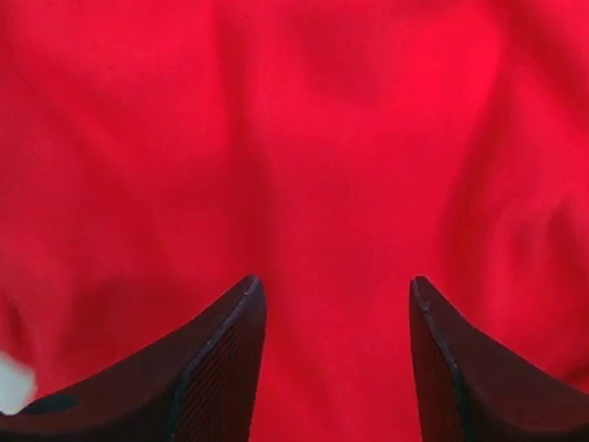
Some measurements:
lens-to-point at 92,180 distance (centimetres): 21.5
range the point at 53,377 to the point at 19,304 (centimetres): 2.8
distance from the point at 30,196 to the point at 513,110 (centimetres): 18.4
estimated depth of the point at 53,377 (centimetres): 21.8
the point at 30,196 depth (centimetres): 21.1
